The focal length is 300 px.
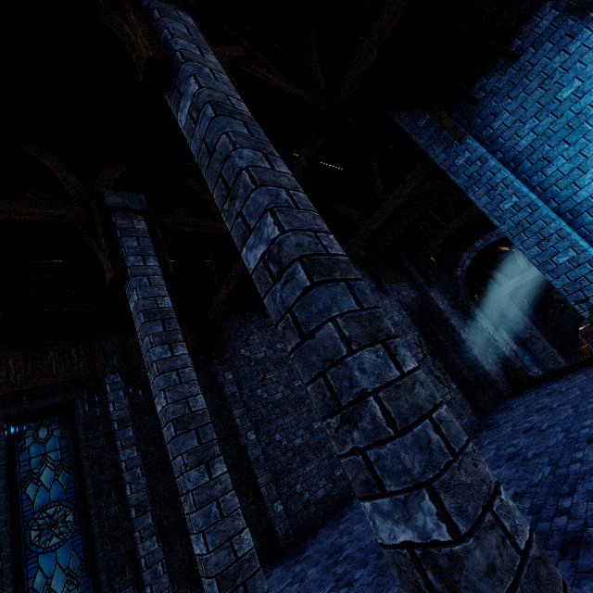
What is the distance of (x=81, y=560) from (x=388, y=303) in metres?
10.6

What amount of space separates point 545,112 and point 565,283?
343 centimetres

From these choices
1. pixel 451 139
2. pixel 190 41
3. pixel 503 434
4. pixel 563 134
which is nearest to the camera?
pixel 190 41

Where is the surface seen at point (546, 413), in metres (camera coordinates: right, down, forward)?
(6.52, 3.06, 7.74)

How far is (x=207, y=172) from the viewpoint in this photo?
2375mm

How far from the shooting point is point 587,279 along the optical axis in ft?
17.9

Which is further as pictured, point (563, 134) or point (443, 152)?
point (443, 152)

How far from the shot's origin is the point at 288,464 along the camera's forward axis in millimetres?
8945

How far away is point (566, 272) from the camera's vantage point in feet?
18.6

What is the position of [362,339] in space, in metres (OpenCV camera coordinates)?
(0.34, 0.22, 1.53)

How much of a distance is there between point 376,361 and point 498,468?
6.79 metres

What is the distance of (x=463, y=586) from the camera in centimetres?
112

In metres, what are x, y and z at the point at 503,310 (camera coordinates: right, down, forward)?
(13.42, 0.93, 19.22)

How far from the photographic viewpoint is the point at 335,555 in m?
6.08

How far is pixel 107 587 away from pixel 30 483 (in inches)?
106

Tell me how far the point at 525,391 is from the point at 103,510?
13.6m

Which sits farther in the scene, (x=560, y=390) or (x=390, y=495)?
(x=560, y=390)

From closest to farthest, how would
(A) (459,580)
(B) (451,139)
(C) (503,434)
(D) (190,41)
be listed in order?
(A) (459,580)
(D) (190,41)
(B) (451,139)
(C) (503,434)

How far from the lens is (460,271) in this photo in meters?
15.2

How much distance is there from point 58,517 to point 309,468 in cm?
619

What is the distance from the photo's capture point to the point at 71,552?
19.9 feet

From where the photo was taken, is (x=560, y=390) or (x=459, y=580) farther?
(x=560, y=390)

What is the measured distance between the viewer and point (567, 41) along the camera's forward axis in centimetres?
560
